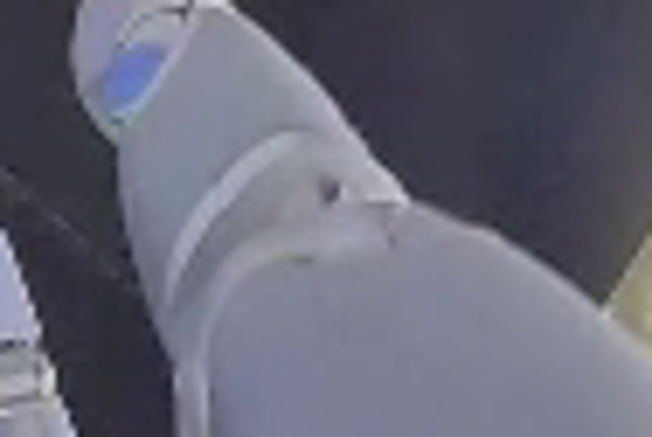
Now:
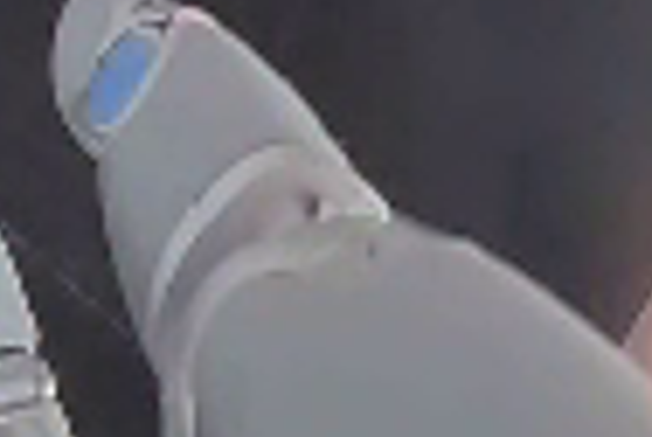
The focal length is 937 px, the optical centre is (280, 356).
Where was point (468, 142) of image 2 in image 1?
[458, 92]
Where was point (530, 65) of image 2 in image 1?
[522, 18]
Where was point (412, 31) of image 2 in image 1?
out of view
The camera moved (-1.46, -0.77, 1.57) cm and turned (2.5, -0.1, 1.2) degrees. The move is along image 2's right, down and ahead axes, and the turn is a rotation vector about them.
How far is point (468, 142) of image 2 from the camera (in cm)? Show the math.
Same point in image 1: (458, 92)
Lens distortion: too large to triangulate
Depth by eye ≈ 125.7 cm
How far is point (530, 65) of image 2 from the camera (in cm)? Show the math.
Same point in image 1: (522, 18)
Lens distortion: too large to triangulate
Depth by eye ≈ 123.8 cm
